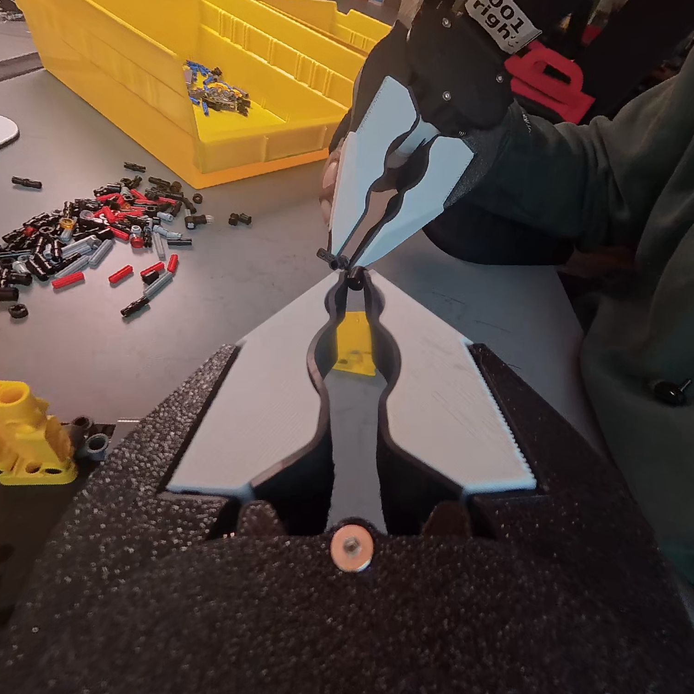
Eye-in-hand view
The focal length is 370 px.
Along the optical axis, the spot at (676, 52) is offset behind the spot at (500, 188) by 19.1 inches.
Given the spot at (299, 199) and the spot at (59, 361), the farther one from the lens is the spot at (299, 199).
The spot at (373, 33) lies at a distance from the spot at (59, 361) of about 24.8 inches.
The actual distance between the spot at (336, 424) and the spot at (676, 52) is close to 49.1 inches.
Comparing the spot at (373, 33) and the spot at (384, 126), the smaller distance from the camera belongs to the spot at (384, 126).
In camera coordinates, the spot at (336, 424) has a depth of 8.3 inches.
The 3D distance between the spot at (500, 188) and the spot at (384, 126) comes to 6.9 inches.
